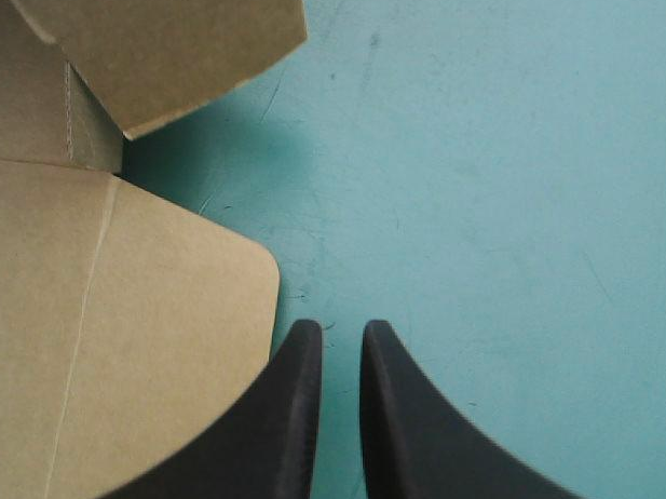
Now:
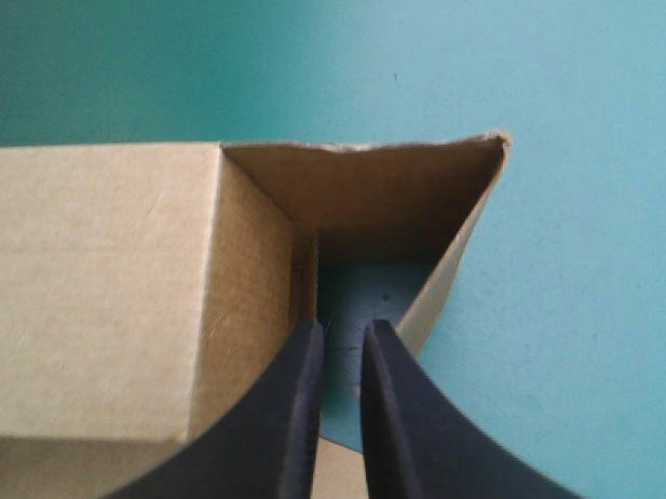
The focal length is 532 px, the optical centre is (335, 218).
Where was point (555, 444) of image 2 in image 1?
[489, 212]
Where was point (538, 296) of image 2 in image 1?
[482, 81]
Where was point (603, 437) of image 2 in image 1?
[534, 206]
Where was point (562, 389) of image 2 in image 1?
[499, 164]
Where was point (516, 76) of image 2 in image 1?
out of view
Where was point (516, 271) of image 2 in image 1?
[462, 58]
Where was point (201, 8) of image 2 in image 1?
out of view
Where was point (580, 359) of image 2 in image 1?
[517, 138]
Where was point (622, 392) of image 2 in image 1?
[553, 167]
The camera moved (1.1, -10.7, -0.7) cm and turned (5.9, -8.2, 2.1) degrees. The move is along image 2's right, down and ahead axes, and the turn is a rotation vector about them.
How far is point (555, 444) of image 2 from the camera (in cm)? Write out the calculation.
In image 1: (489, 212)
Lens distortion: small
Without the rotation = (489, 212) rotated by (-5.9, 8.2, -2.1) degrees = (577, 261)
Parallax in y = 261 − 444 = -183 px
Pixels from centre = 261 − 218 = 43 px
Depth = (focal length × move down − pixels from centre × move ahead) ÷ parallax = (532 × (-10.7) − 43 × (-0.7)) ÷ (-183) = (-5692.4 − (-30.1)) ÷ (-183) = -5662.3 ÷ (-183) = 30.9 cm
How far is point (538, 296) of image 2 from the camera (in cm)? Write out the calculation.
In image 1: (482, 81)
Lens distortion: small
Without the rotation = (482, 81) rotated by (-5.9, 8.2, -2.1) degrees = (559, 126)
Parallax in y = 126 − 296 = -170 px
Pixels from centre = 126 − 218 = -92 px
Depth = (focal length × move down − pixels from centre × move ahead) ÷ parallax = (532 × (-10.7) − (-92) × (-0.7)) ÷ (-170) = (-5692.4 − 64.4) ÷ (-170) = -5756.8 ÷ (-170) = 33.9 cm
